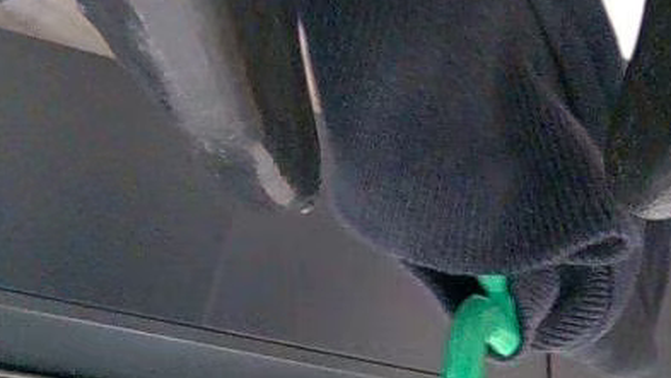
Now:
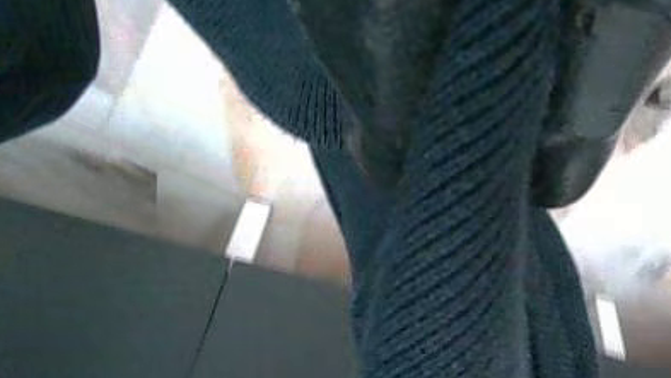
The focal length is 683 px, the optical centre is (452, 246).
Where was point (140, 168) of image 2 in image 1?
hidden
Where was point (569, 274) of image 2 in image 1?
on the gripper
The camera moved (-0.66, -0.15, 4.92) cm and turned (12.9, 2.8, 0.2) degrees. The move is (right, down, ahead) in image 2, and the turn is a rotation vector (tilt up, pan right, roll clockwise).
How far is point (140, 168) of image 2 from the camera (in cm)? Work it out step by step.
Match in image 1: hidden, so can't triangulate
Depth by eye: about 97.2 cm
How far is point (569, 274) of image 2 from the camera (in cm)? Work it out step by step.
Match in image 1: it moves with the camera, so can't triangulate
Depth by eye: about 11.2 cm
